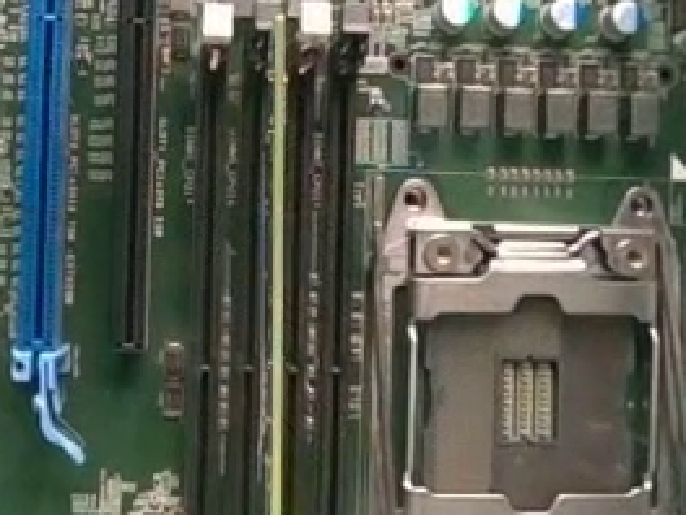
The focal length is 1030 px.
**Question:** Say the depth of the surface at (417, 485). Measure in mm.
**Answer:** 250 mm

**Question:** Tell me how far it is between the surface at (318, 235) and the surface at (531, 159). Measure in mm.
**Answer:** 56 mm

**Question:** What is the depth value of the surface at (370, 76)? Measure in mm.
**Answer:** 248 mm

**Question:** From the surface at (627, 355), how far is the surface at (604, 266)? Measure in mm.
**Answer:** 22 mm

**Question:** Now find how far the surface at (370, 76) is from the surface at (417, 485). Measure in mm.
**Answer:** 98 mm

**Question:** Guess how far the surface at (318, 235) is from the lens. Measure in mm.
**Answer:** 244 mm

